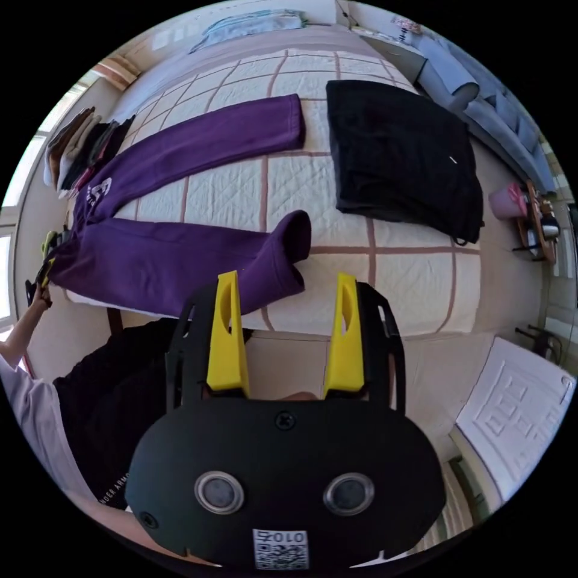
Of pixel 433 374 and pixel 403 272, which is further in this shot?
pixel 433 374

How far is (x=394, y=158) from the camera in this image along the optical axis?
0.568ft

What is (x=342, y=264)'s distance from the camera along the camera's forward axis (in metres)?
0.268

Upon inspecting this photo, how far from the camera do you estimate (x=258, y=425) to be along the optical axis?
0.043m

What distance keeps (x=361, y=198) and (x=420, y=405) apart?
5.176 ft

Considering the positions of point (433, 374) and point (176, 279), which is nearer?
point (176, 279)

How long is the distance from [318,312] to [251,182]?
27.1cm

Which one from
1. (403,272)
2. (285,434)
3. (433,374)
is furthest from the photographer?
(433,374)

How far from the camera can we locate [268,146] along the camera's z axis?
0.823ft

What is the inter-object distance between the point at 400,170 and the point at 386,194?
51 millimetres

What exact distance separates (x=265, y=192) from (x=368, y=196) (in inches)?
6.93

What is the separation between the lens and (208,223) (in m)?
0.288

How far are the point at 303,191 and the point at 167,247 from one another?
29.6 centimetres

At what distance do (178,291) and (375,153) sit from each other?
0.421 m

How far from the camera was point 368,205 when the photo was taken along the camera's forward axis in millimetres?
213

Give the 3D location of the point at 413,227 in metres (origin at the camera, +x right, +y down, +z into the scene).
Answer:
(0.224, -0.122, 0.244)

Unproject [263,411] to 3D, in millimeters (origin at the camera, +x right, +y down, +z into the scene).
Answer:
(-9, 38, 47)

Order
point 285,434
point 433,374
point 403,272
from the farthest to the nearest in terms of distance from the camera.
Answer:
point 433,374 → point 403,272 → point 285,434

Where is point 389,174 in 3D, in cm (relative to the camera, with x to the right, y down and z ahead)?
(14.0, -16.8, 17.6)

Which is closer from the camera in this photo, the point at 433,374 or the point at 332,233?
the point at 332,233

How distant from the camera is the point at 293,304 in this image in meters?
0.291

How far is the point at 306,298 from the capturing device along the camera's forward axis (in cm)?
28.4

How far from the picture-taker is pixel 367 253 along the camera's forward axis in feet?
0.855
